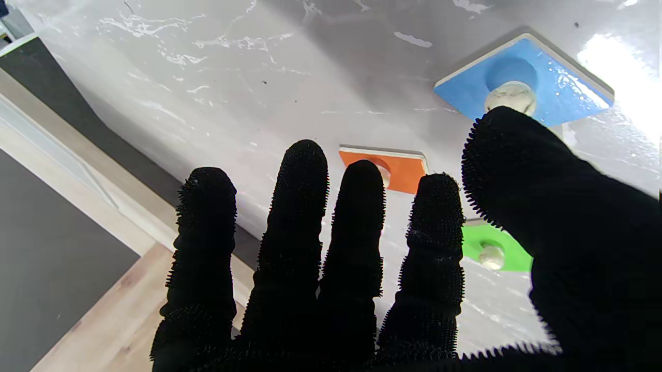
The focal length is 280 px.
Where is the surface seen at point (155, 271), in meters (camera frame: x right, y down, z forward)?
(-0.308, 0.149, 0.507)

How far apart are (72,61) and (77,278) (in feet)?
1.133

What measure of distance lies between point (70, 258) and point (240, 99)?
490 mm

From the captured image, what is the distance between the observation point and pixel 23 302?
1.393 ft

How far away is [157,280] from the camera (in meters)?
0.504

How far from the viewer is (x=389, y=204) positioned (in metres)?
0.194

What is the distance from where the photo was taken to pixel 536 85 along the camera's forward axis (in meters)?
0.087

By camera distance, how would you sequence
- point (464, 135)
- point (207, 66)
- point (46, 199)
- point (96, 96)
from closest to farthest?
point (464, 135) → point (207, 66) → point (96, 96) → point (46, 199)

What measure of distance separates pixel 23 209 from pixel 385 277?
0.585 meters

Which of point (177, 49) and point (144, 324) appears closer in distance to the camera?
point (177, 49)

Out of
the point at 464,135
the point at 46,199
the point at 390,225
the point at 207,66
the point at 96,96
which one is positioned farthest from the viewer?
the point at 46,199

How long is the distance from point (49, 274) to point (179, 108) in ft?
1.363

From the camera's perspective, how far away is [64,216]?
479mm

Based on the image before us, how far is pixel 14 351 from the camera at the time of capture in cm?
40.2

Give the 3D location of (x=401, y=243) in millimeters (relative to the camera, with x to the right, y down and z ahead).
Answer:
(62, 45, 232)

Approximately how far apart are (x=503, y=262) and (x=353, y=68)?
0.142 metres

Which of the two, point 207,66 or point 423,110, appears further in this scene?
point 207,66

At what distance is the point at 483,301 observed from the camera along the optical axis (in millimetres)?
234

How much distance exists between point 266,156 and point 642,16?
223 mm

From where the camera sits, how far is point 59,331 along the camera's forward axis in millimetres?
433

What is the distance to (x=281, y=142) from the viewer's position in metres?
0.211

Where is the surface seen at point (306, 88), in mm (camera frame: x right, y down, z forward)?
(-10, -54, 150)

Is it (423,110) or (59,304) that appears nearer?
(423,110)
